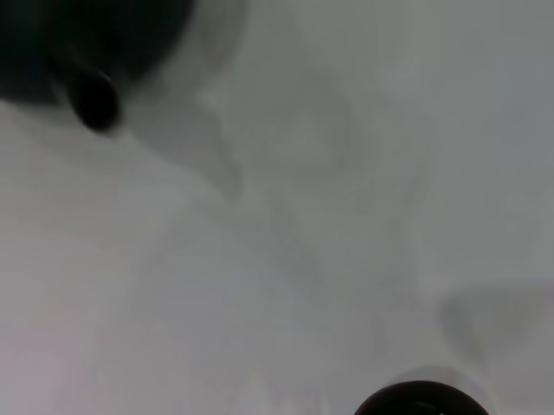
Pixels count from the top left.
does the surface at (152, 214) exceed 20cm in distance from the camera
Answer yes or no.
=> yes
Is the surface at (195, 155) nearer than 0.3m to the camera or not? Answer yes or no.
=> yes
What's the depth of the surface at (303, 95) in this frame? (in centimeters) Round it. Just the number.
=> 26
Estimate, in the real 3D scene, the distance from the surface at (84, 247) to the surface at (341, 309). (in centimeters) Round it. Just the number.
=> 12
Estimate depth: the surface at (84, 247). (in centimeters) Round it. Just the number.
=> 24
